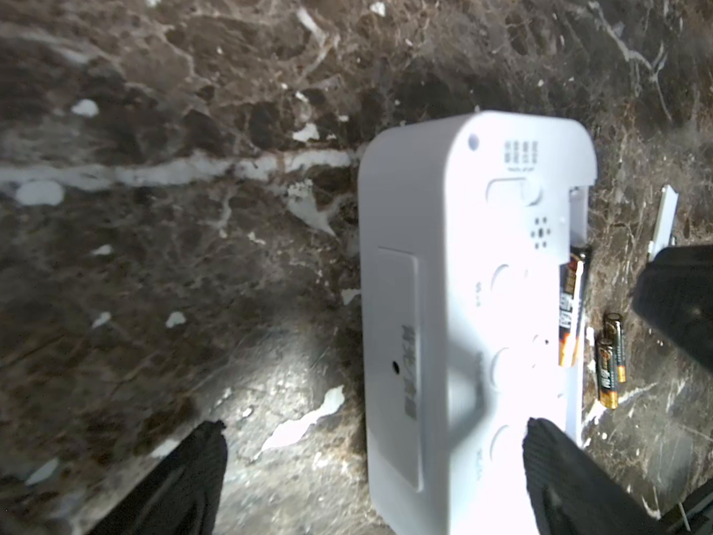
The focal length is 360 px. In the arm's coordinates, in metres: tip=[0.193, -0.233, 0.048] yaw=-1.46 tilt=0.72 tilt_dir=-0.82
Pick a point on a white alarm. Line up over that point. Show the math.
White alarm: at (473, 187)
Spot straight below the gripper: (310, 382)
Offset right in the image ~ 0.023 m
Offset up in the image ~ 0.060 m
Image right, in the arm's axes = (cos(yaw), sin(yaw)) = (cos(-1.46), sin(-1.46)) = (0.111, -0.994)
Image up, in the arm's axes = (-sin(yaw), cos(yaw)) = (0.994, 0.111)
Move = offset right * image right + offset up * image up = 0.023 * (0.111, -0.994) + 0.060 * (0.994, 0.111) = (0.062, -0.016) m
Target = tip + move = (0.193, -0.233) + (0.062, -0.016) = (0.255, -0.249) m
Length of the move = sqrt(0.062**2 + (-0.016)**2) = 0.064 m
Already lined up (within 0.02 m)? 0.064 >= 0.02, so no
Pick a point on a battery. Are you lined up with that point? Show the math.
Battery: at (607, 370)
Spot straight below the gripper: (310, 382)
Offset right in the image ~ 0.202 m
Offset up in the image ~ -0.043 m (measured in the arm's xy plane; from this camera angle, the point appears above the landing spot)
Image right, in the arm's axes = (cos(yaw), sin(yaw)) = (cos(-1.46), sin(-1.46)) = (0.111, -0.994)
Image up, in the arm's axes = (-sin(yaw), cos(yaw)) = (0.994, 0.111)
Move = offset right * image right + offset up * image up = 0.202 * (0.111, -0.994) + (-0.043) * (0.994, 0.111) = (-0.020, -0.206) m
Target = tip + move = (0.193, -0.233) + (-0.020, -0.206) = (0.173, -0.439) m
Length of the move = sqrt((-0.020)**2 + (-0.206)**2) = 0.207 m
Lined up (within 0.02 m)? 0.207 >= 0.02, so no
